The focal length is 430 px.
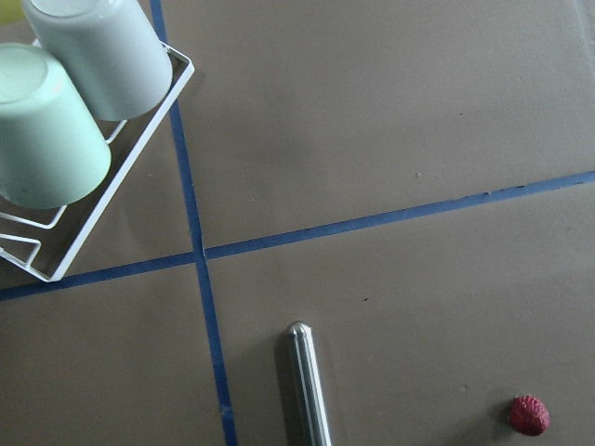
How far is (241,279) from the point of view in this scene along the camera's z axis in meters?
0.358

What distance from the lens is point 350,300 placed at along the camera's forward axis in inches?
14.21

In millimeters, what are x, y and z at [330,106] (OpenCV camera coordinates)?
(28, -104, 378)

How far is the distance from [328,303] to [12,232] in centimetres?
26.4

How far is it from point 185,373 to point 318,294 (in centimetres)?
12.4

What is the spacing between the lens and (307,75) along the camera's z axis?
14.94 inches

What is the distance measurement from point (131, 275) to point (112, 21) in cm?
19.4

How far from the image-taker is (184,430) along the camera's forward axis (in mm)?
342

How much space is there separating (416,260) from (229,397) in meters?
0.190

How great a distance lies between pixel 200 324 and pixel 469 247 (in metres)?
0.235

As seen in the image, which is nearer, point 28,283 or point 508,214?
point 28,283

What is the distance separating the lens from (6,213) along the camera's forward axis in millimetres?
351

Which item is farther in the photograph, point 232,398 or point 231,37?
point 231,37

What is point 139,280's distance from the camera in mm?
353

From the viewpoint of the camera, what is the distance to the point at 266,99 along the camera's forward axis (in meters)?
0.375

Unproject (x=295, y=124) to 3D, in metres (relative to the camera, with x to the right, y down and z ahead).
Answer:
(-0.002, -0.087, 0.374)

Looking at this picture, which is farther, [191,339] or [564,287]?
[564,287]

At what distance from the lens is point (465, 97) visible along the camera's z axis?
0.387m

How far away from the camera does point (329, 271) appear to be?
0.363 meters

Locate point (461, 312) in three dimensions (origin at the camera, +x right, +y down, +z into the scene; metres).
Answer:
(0.138, 0.074, 0.365)

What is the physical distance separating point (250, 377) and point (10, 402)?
188 millimetres
